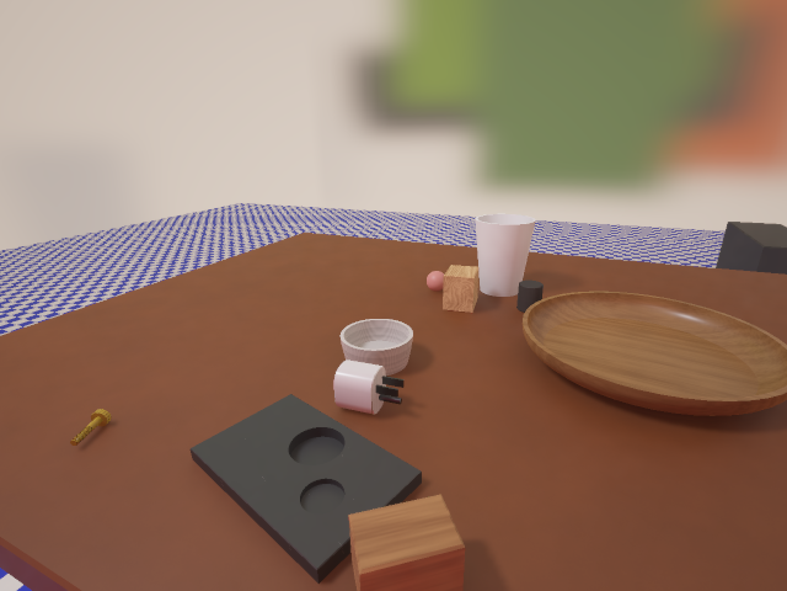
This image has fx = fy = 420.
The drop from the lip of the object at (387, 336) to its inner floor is 2.1 cm.
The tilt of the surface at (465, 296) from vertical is 0 deg.
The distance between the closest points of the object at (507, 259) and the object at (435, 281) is 4.2 cm.
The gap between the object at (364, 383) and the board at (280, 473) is 1.4 cm.
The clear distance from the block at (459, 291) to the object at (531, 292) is 4.7 cm.
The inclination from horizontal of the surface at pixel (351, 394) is 89 deg.
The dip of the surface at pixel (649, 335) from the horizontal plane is 0 deg.
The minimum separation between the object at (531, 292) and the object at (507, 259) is 2.7 cm.
